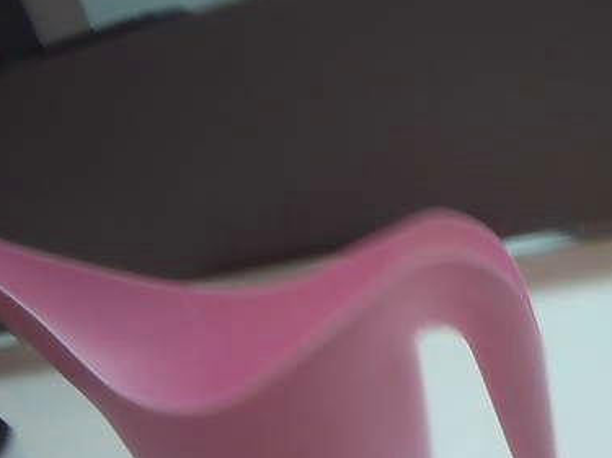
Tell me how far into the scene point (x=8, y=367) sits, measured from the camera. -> 1004 millimeters.
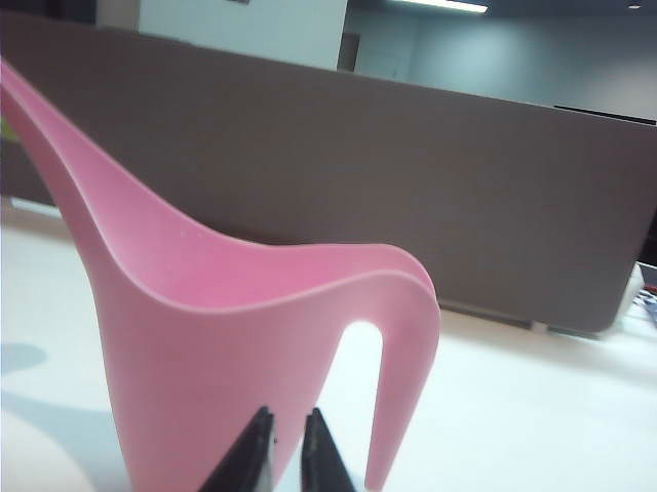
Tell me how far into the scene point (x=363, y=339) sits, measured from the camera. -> 637 millimeters.
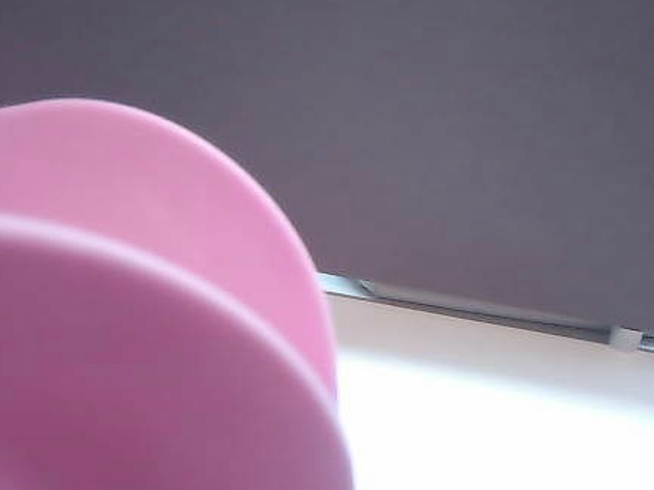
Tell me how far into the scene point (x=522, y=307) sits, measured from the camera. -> 565 millimeters.
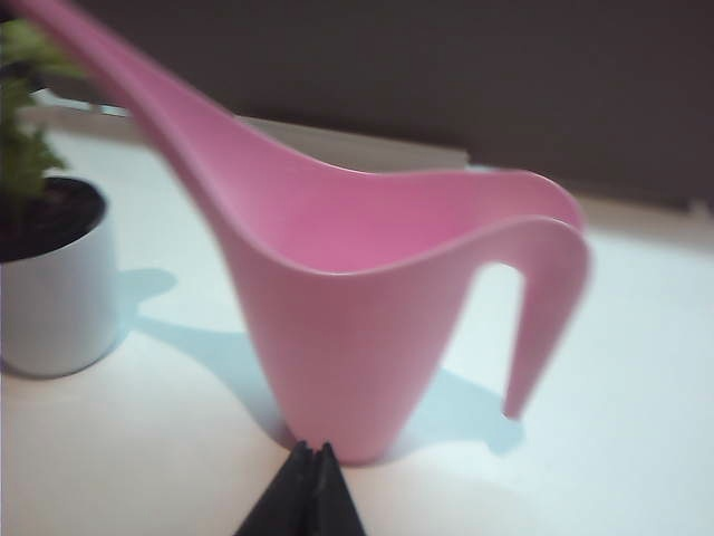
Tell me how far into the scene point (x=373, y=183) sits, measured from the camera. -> 337 millimeters.
